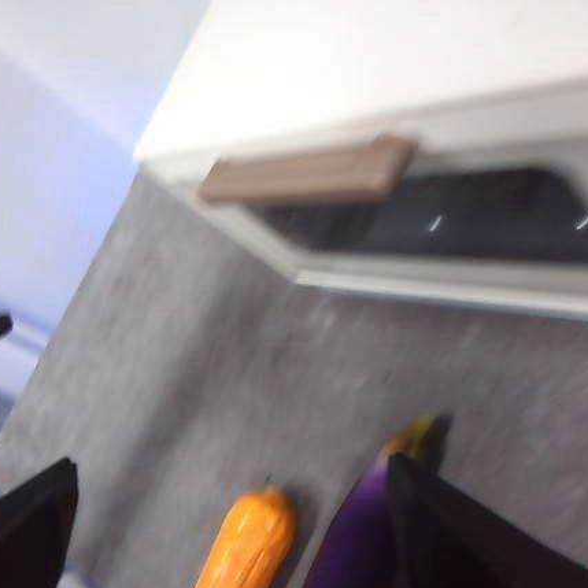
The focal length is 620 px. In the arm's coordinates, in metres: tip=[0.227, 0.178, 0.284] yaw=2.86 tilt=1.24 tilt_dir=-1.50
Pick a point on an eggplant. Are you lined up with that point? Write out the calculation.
Eggplant: at (344, 577)
Where the gripper would land if lowered vertically: right of the image
Gap right in the image: about -0.127 m
Gap up in the image: about 0.066 m
Image right, in the arm's axes = (cos(yaw), sin(yaw)) = (cos(2.86), sin(2.86)) = (-0.961, 0.278)
Image up, in the arm's axes = (-sin(yaw), cos(yaw)) = (-0.278, -0.961)
Move = gap right * image right + gap up * image up = -0.127 * (-0.961, 0.278) + 0.066 * (-0.278, -0.961) = (0.104, -0.099) m
New position = tip + move = (0.227, 0.178) + (0.104, -0.099) = (0.331, 0.079) m
Distance to move = sqrt(0.104^2 + (-0.099)^2) = 0.144 m
Lined up (within 0.02 m)? 0.144 >= 0.02, so no
